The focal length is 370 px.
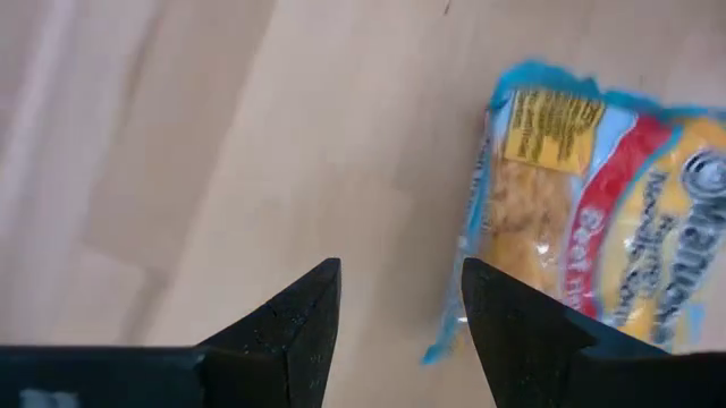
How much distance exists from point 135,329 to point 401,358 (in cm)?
13.3

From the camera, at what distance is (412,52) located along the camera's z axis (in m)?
0.173

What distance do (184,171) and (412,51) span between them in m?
0.122

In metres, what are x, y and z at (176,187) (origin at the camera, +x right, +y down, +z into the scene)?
(-0.091, -0.010, 0.174)

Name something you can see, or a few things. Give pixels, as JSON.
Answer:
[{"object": "pale pink-yellow noodle packet", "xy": [584, 231]}]

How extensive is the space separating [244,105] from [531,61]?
0.138 metres

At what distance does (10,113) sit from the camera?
168mm

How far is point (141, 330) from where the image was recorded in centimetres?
18.0

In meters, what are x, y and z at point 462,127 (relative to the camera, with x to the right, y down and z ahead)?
(0.046, -0.039, 0.178)

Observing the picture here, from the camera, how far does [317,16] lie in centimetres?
17.0

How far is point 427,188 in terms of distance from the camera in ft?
0.590

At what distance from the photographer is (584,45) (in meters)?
0.176

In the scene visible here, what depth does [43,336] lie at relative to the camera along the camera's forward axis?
0.583ft

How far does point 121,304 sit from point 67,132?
0.085 metres

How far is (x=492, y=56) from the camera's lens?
17.5 centimetres
